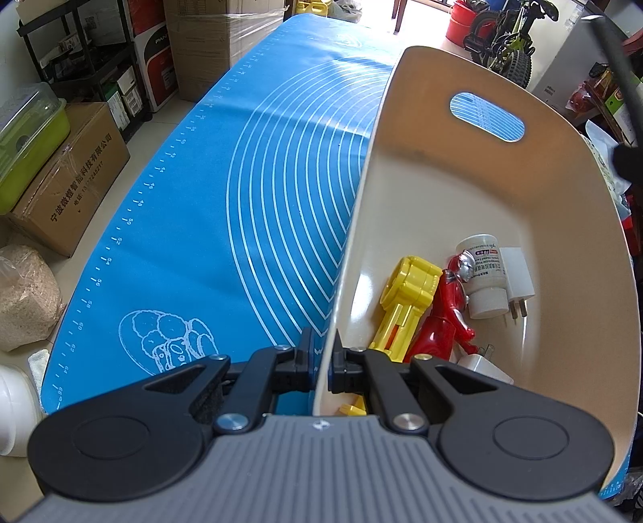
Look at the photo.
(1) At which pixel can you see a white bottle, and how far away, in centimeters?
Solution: (484,277), 20 centimeters
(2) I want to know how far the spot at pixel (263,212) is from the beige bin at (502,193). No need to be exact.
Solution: Approximately 25 centimeters
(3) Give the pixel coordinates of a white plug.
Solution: (518,277)
